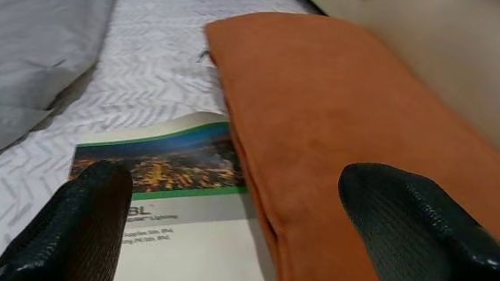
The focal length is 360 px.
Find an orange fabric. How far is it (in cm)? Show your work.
Pixel: (321, 101)
Opposite edges: (250, 186), (470, 129)
Apparent span = √((470 − 250)² + (186 − 129)²) = 227 px
Actual span ≈ 19.4 cm
Depth = focal length × actual span ÷ apparent span = 360 × 19.4 ÷ 227 = 30.8 cm
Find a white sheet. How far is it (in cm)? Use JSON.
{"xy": [150, 79], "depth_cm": 53.1}
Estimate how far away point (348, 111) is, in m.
0.297
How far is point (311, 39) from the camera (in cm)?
40.8
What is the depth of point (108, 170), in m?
0.090
